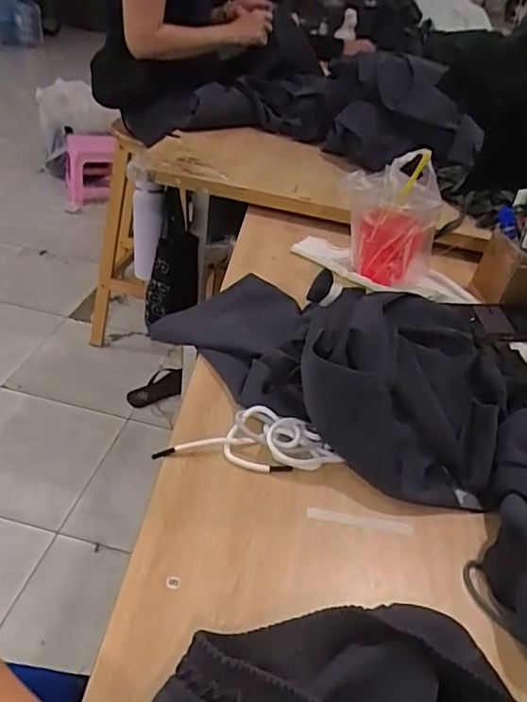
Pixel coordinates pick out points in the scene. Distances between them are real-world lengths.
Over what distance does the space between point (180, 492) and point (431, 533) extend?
0.24 metres

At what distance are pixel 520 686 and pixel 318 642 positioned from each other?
15.8cm

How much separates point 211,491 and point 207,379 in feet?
0.51

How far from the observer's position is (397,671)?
0.38 meters

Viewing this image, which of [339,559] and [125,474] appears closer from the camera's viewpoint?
[339,559]

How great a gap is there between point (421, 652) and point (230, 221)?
1.00 m

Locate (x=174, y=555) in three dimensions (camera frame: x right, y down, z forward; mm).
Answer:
(-74, 170, 466)

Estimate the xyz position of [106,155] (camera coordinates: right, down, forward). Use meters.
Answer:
(-0.715, -0.891, 2.548)

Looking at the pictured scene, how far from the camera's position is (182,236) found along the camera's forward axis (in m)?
1.32

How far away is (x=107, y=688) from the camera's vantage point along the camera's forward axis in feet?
1.25

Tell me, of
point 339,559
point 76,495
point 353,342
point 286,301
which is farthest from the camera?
point 76,495

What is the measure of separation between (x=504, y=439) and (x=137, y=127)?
3.881 feet

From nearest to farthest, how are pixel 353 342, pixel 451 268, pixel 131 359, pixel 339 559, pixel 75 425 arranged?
pixel 339 559
pixel 353 342
pixel 451 268
pixel 75 425
pixel 131 359

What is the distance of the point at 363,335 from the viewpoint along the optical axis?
530mm

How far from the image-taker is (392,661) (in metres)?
0.38

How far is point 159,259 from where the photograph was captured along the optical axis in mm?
1264

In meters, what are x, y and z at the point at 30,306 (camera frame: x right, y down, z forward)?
(-0.864, -0.167, 2.080)

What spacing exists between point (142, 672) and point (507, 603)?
0.971 ft

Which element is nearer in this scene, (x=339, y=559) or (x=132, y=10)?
(x=339, y=559)

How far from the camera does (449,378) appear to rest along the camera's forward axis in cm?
57.8

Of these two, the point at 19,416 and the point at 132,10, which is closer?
the point at 132,10

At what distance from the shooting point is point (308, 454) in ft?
1.86

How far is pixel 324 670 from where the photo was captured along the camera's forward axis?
0.39 m
